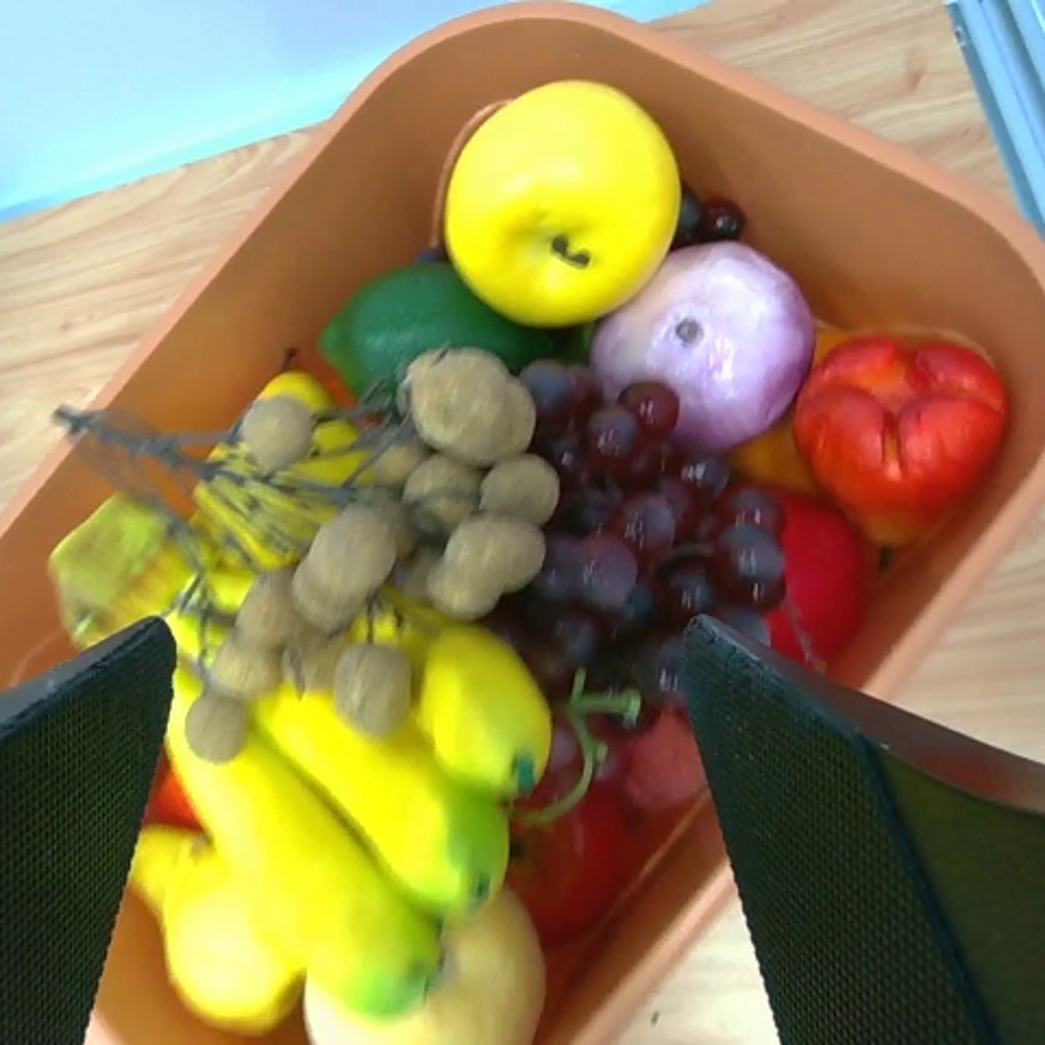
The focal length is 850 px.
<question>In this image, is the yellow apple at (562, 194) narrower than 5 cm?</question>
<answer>no</answer>
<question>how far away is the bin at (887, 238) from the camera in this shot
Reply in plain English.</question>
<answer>That's 29.0 cm.</answer>
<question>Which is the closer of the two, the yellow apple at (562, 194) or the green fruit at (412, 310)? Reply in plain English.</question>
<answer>It's the yellow apple.</answer>
